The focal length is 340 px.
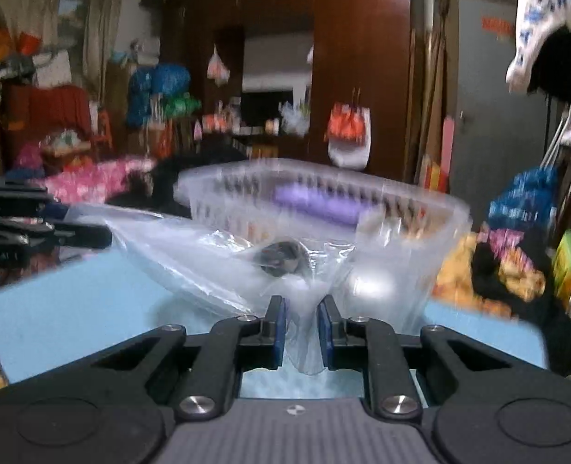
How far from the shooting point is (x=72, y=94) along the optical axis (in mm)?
2589

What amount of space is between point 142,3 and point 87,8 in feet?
2.39

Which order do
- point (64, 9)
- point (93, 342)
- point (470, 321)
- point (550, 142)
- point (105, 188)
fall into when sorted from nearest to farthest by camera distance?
point (93, 342) → point (470, 321) → point (105, 188) → point (550, 142) → point (64, 9)

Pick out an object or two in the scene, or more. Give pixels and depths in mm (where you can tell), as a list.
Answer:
- basket (318, 209): 365 mm
- table (64, 305): 335 mm
- plastic bag (230, 254)

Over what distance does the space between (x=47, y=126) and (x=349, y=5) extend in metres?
2.69

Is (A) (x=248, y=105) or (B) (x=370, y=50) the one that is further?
(A) (x=248, y=105)

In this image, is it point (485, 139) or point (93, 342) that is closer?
point (93, 342)

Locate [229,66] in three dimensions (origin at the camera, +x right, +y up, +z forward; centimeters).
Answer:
(-58.0, 166.7, 319.5)

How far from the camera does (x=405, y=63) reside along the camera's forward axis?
6.940ft

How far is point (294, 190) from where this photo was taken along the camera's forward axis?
16.26 inches

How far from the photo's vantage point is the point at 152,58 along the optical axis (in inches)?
130.03

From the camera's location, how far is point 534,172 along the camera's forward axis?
1.36m

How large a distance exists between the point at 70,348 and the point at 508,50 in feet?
9.44

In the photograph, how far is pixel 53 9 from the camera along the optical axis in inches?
94.05

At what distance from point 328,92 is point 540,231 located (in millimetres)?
1847

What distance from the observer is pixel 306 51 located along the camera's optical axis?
289.8 cm

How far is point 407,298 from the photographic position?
0.25 meters

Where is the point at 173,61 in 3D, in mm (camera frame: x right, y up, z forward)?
(-1214, 1806, 3245)
